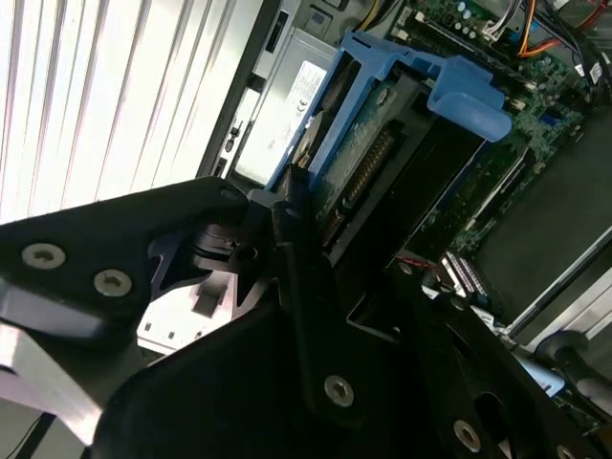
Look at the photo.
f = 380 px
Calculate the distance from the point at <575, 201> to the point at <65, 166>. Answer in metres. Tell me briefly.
approx 0.596 m
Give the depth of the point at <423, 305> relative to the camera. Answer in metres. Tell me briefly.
0.102 m, roughly.
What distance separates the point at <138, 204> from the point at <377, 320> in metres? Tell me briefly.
~0.074 m
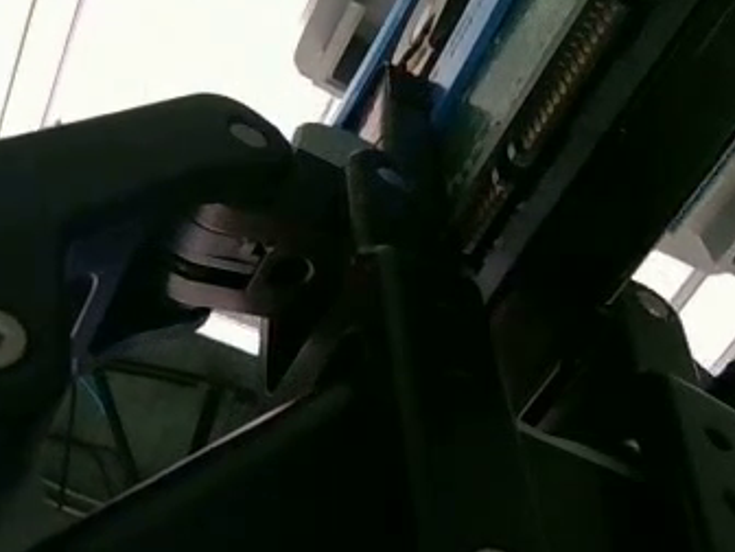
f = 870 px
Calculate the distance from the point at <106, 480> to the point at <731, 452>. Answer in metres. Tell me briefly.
approx 1.688 m
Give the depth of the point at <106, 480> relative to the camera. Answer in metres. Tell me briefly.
1.657 m, roughly.
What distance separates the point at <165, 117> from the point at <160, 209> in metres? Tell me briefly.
~0.015 m
